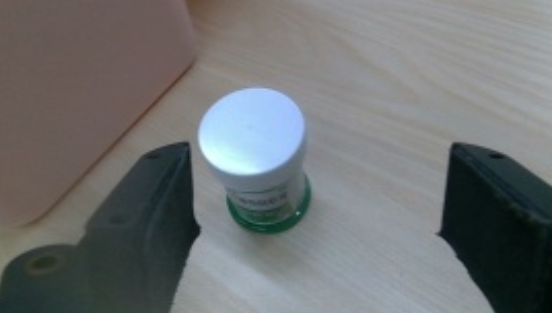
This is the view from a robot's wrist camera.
<question>How far does the camera sit from point column 69, row 112? A rough figure will do.</question>
<answer>Around 20cm</answer>
<question>Which is nearer in depth, point column 429, row 217 or point column 287, row 79?</question>
<answer>Point column 429, row 217</answer>
<question>Check whether the distance from the camera to point column 489, row 223 exceeds 20cm. Write 1 for yes and 0 for no.</question>
<answer>0</answer>
<question>I'd like the distance from the camera to point column 262, row 225. A rough figure will do.</question>
<answer>Around 20cm</answer>
<question>Checking: how far is point column 495, row 147 from my camera right now? A rough figure will do.</question>
<answer>Around 21cm</answer>
<question>i need the depth for point column 71, row 188
A rough figure will do.</question>
<answer>Around 23cm</answer>
